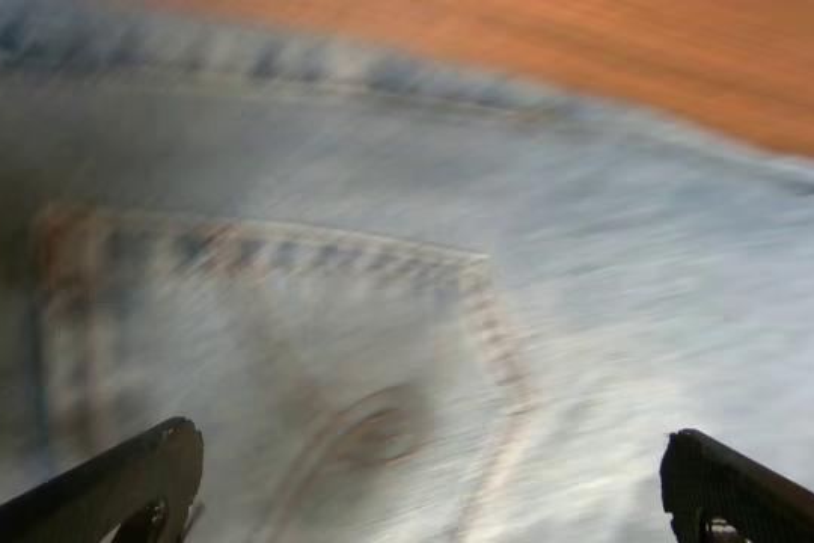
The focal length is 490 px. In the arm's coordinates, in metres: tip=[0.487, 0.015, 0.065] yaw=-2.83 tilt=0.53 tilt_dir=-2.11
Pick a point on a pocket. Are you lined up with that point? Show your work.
Pocket: at (300, 347)
Going straight down, the gripper lands at: (341, 349)
Gap right in the picture ≈ -0.013 m
Gap up in the picture ≈ 0.002 m
Picture right, in the arm's axes = (cos(yaw), sin(yaw)) = (cos(-2.83), sin(-2.83)) = (-0.952, -0.307)
Picture up, in the arm's axes = (-sin(yaw), cos(yaw)) = (0.307, -0.952)
Move = gap right × picture right + gap up × picture up = -0.013 × (-0.952, -0.307) + 0.002 × (0.307, -0.952) = (0.013, 0.002) m
Goal = tip + move = (0.487, 0.015) + (0.013, 0.002) = (0.500, 0.017) m
Distance to move = √(0.013² + 0.002²) = 0.013 m
Lined up (within 0.02 m)? 0.013 < 0.02, so yes
